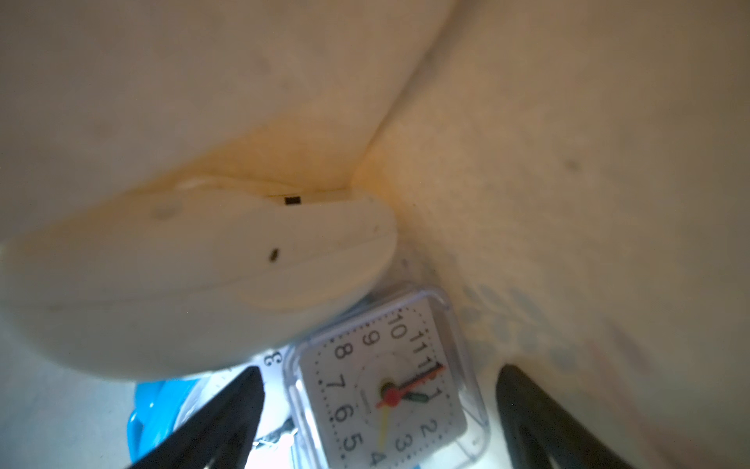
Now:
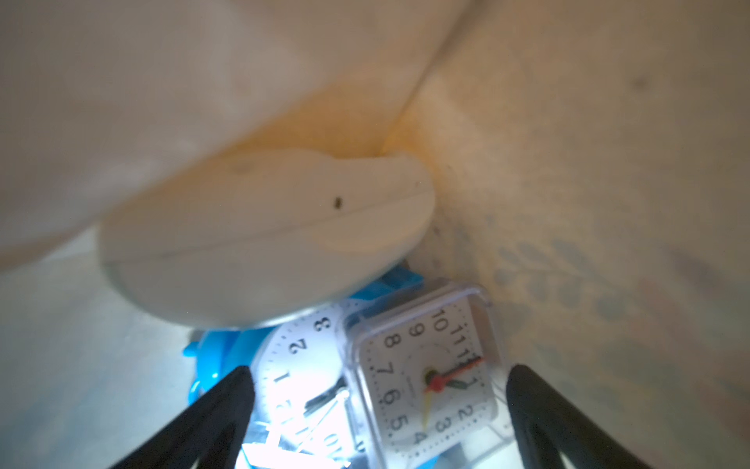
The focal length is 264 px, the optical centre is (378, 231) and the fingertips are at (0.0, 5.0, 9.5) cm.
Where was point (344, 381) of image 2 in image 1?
[293, 421]
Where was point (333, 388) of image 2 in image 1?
[276, 432]
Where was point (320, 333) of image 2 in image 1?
[269, 368]
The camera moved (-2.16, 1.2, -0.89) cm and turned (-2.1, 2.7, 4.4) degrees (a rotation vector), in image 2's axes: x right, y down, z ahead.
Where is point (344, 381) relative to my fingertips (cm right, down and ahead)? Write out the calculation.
Same point in image 1: (293, 421)
Lens distortion: small
With the camera's turn undone = (293, 421) rotated by (2.1, -2.7, -4.4) degrees = (296, 416)
Disparity in x = 296 − 344 = -48 px
Pixels from centre = 296 − 378 = -82 px
Depth = (focal length × move right − pixels from centre × move ahead) ÷ disparity = (264 × (-2.16) − (-82) × (-0.89)) ÷ (-48) = (-570.24 − 72.98) ÷ (-48) = -643.22 ÷ (-48) = 13.4 cm
Right of the camera ≈ -1.7 cm
Down from the camera ≈ 7.1 cm
From the fingertips = (right, down, depth) − fingertips = (-1.7, 7.1, 13.4) − (0.0, 5.0, 9.5) = (-1.7, 2.1, 3.9) cm
Between the fingers? no
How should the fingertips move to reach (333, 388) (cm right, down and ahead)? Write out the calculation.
Same point in image 1: (276, 432)
Lens distortion: small
With the camera's turn undone = (276, 432) rotated by (2.1, -2.7, -4.4) degrees = (280, 428)
Disparity in x = 280 − 333 = -53 px
Pixels from centre = 280 − 378 = -98 px
Depth = (focal length × move right − pixels from centre × move ahead) ÷ disparity = (264 × (-2.16) − (-98) × (-0.89)) ÷ (-53) = (-570.24 − 87.22) ÷ (-53) = -657.46 ÷ (-53) = 12.4 cm
Right of the camera ≈ -2.1 cm
Down from the camera ≈ 6.9 cm
From the fingertips = (right, down, depth) − fingertips = (-2.1, 6.9, 12.4) − (0.0, 5.0, 9.5) = (-2.1, 1.9, 2.9) cm
Between the fingers? no
